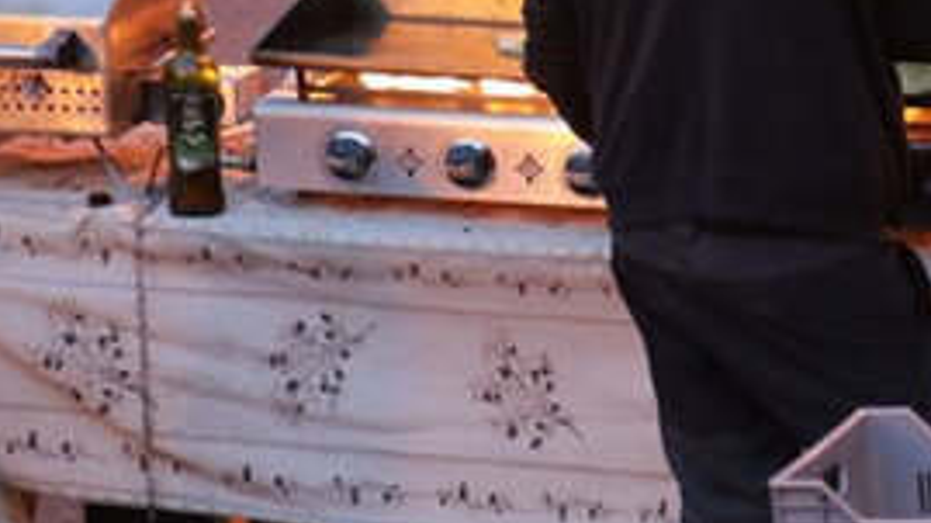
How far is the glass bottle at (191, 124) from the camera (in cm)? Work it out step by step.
Opposite edges: (190, 6), (193, 217)
Physical span ≈ 35.0 cm
Apparent span = √((193 - 190)² + (217 - 6)²) = 211 px
Focal length ≈ 7480 px
Distance from the camera = focal length × physical span / apparent span = 7480 × 35.0 / 211 = 1240.8 cm
